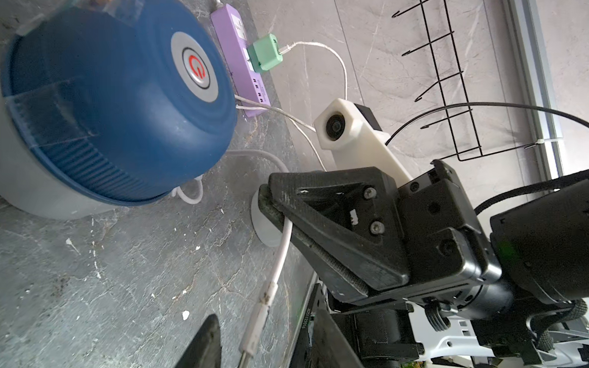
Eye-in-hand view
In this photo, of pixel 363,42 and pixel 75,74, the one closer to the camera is pixel 75,74.
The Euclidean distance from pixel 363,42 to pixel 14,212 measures 646 millimeters.
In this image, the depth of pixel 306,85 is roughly 648 millimeters.
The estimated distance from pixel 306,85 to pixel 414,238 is 576 millimeters.
